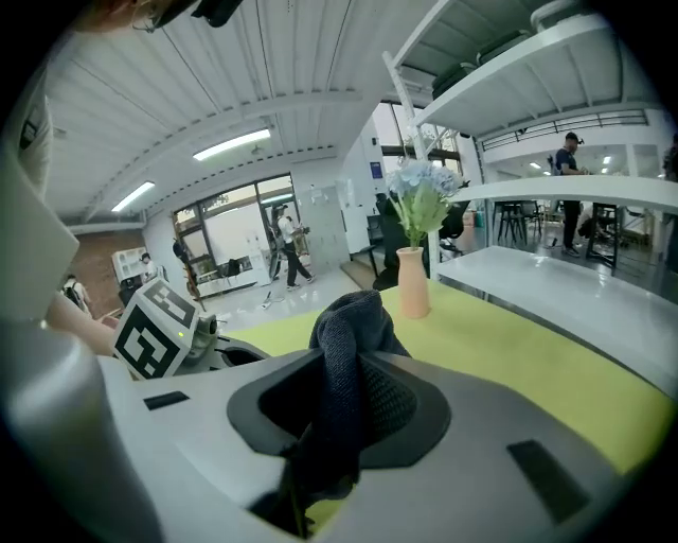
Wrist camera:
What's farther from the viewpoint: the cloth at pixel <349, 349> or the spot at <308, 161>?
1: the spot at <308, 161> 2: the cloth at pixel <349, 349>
1
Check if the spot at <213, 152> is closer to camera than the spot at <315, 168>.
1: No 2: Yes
2
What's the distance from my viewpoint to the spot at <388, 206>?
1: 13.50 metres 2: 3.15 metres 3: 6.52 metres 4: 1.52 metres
4
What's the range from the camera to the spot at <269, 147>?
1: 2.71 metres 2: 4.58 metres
1
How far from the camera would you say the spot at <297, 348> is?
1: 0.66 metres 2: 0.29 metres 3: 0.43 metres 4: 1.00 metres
2
